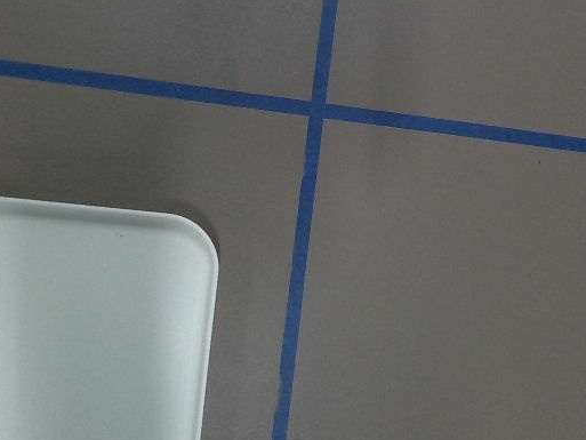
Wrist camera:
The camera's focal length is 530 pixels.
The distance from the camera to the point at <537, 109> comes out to 370 mm.
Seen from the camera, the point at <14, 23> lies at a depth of 333 mm.
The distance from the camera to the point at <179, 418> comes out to 355 mm.
